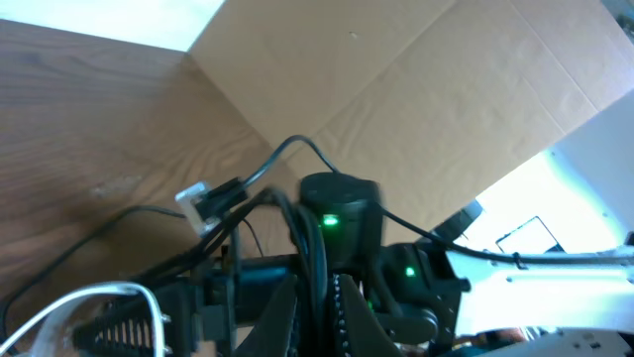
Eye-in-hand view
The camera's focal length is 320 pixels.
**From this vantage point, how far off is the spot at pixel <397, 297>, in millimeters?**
258 mm

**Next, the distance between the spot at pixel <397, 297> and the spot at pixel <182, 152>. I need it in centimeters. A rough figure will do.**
48 cm

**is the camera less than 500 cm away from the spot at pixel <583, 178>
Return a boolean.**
true

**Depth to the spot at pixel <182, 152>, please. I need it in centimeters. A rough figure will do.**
59 cm

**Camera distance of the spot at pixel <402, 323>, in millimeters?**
243 mm

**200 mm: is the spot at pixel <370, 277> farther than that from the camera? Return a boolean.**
true

